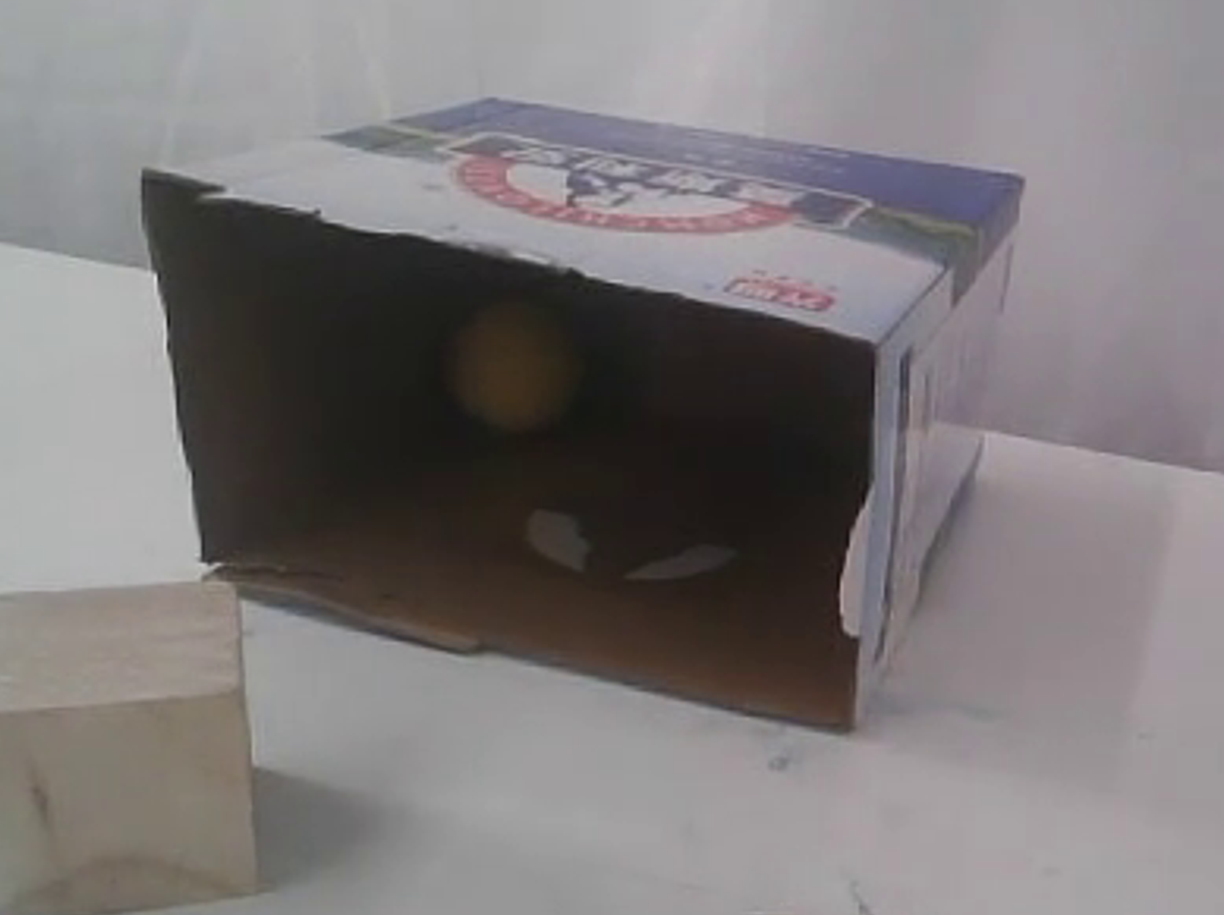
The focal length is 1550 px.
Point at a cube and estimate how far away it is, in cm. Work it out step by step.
Location: (102, 715)
Edge pixels: (92, 588), (119, 910)
Apparent size = √((119 - 92)² + (910 - 588)²) = 323 px
Physical size ≈ 8.3 cm
Distance from the camera = focal length × physical size / apparent size = 1550 × 8.3 / 323 = 39.8 cm
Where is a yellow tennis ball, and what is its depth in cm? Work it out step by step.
Location: (514, 360)
Edge pixels: (451, 367), (580, 367)
Apparent size = 580 - 451 = 129 px
Physical size ≈ 5.3 cm
Distance from the camera = focal length × physical size / apparent size = 1550 × 5.3 / 129 = 63.7 cm
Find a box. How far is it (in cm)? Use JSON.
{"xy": [715, 532], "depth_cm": 60.3}
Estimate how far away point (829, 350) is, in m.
0.437
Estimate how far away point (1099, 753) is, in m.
0.499
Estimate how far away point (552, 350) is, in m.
0.649
